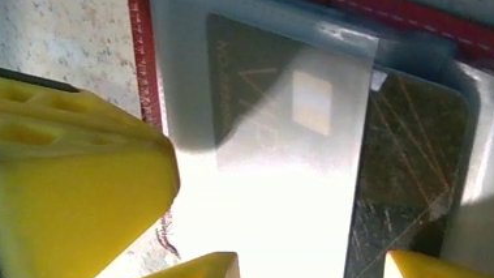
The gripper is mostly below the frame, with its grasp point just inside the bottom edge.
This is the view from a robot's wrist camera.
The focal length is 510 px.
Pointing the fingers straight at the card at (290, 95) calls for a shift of 0.004 m left and 0.028 m up.
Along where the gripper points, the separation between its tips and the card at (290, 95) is 0.018 m.
